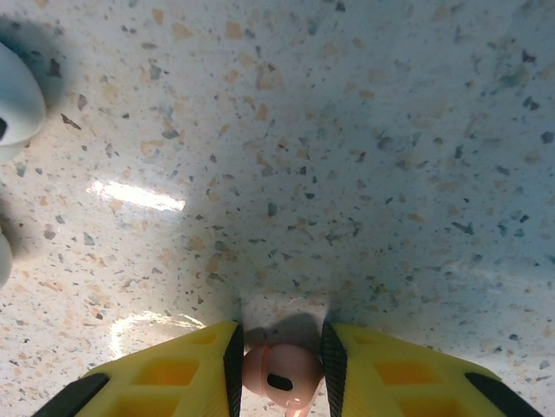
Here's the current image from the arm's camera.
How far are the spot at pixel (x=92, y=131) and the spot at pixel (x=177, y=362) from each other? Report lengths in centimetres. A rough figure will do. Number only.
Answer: 5
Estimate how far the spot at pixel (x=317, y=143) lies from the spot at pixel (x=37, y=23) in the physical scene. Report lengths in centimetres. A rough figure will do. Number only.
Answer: 6
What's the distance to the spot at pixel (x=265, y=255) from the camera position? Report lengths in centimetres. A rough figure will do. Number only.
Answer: 8
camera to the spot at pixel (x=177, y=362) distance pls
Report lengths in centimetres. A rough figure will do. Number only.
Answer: 7
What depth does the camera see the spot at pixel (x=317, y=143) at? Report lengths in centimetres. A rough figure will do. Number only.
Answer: 7
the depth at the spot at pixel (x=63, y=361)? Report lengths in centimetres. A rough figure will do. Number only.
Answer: 10
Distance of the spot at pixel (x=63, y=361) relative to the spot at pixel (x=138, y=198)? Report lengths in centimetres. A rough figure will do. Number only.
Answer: 7
